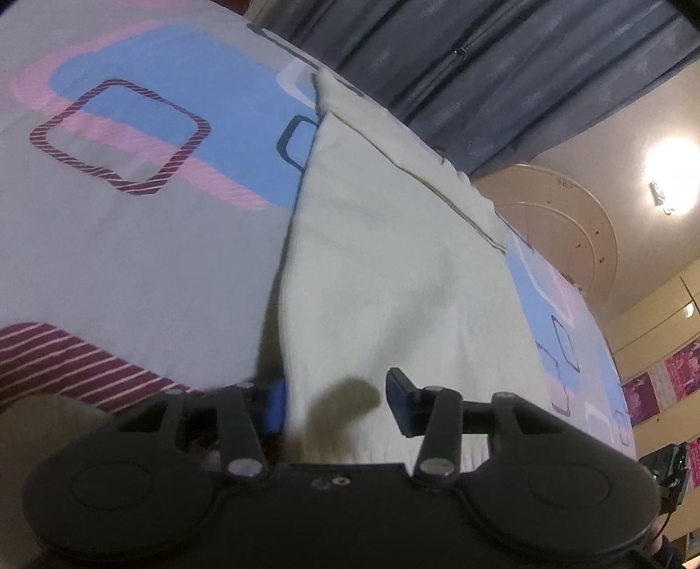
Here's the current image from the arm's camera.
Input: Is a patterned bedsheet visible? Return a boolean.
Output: true
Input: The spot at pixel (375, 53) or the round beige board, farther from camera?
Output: round beige board
